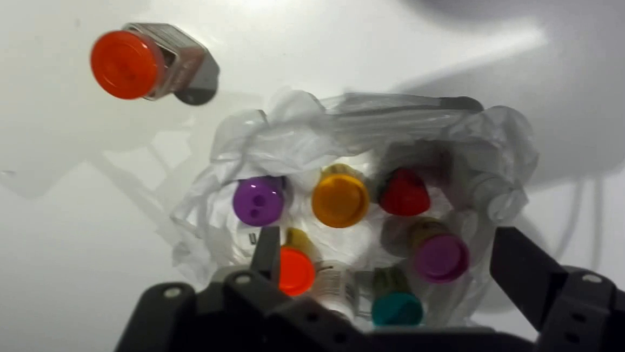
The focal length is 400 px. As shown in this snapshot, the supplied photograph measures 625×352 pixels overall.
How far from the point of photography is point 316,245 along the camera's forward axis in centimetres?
41.8

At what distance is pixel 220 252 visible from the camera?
0.38 m

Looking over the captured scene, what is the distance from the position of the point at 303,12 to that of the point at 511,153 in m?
0.21

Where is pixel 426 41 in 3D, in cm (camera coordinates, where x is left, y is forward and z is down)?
(-9.9, 34.8, -11.7)

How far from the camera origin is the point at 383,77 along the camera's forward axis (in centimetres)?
36.0

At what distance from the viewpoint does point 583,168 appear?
385 mm

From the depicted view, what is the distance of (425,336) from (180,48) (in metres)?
0.27

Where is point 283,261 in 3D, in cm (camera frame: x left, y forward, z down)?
(2.7, 37.1, 8.0)

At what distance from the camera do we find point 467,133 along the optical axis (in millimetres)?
333

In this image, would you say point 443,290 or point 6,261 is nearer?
point 443,290

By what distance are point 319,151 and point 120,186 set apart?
0.716ft

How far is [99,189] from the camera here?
1.338ft

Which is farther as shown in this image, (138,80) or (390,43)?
(390,43)

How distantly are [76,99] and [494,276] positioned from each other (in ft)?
1.26

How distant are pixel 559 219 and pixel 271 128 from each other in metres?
0.31

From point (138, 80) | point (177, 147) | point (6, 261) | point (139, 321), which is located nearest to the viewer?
point (139, 321)

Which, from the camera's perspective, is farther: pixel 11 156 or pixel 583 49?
pixel 11 156

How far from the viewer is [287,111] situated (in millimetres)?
352

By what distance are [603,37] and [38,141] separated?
52.8 centimetres

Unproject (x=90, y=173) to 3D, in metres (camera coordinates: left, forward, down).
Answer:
(0.224, 0.402, -0.003)

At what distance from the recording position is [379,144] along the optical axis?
13.51 inches

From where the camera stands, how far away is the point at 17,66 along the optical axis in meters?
0.37

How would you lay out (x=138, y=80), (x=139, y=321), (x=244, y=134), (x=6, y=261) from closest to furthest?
(x=139, y=321)
(x=138, y=80)
(x=244, y=134)
(x=6, y=261)
